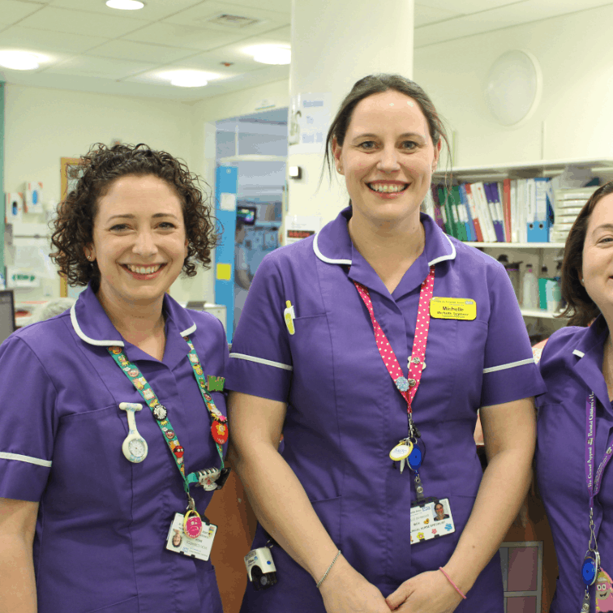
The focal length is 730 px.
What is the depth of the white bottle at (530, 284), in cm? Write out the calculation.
Edges: (530, 264), (530, 309)
Actual size across the line of sight ≈ 28.8 cm
Size in pixels = 309 − 264 = 45 px
Depth = focal length × actual size / size in pixels = 730 × 28.8 / 45 = 467.2 cm
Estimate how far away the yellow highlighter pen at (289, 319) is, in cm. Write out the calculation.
Edges: (288, 300), (291, 335)
Actual size across the line of sight ≈ 7.1 cm
Size in pixels = √((291 − 288)² + (335 − 300)²) = 35 px
Depth = focal length × actual size / size in pixels = 730 × 7.1 / 35 = 148.1 cm
